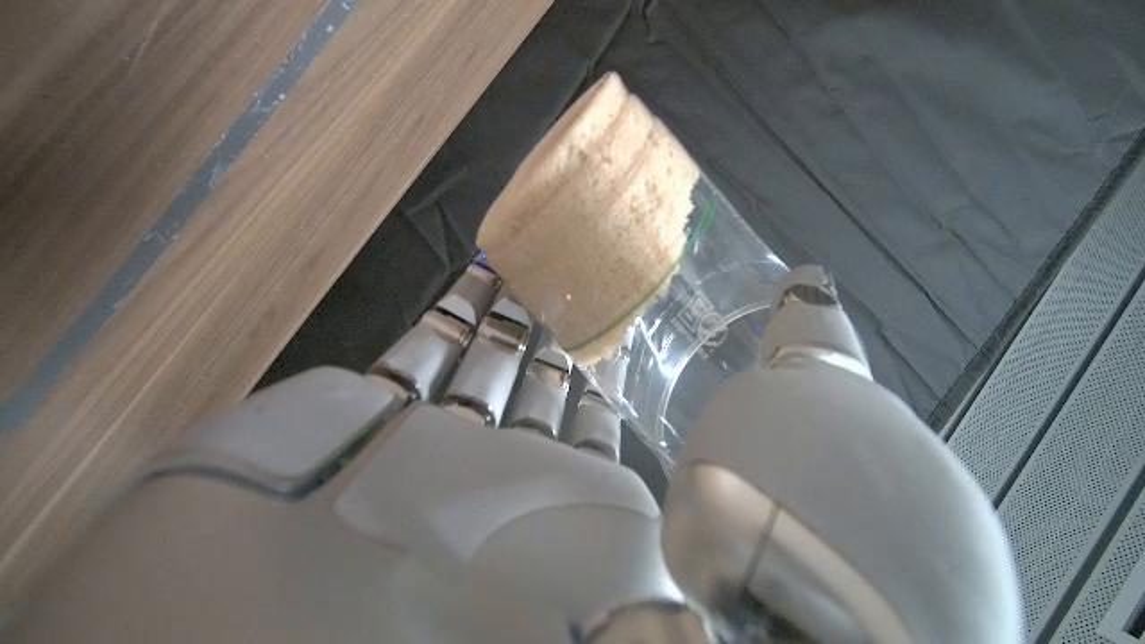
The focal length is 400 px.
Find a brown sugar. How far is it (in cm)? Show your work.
Position in the image: (591, 215)
Edge pixels: (530, 152), (664, 286)
Apparent span = √((664 - 530)² + (286 - 152)²) = 190 px
True span ≈ 4.5 cm
Distance from the camera = focal length · true span / apparent span = 400 · 4.5 / 190 = 9.5 cm
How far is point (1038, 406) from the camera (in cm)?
112.1
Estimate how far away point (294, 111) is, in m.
0.248
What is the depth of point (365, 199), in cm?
40.5
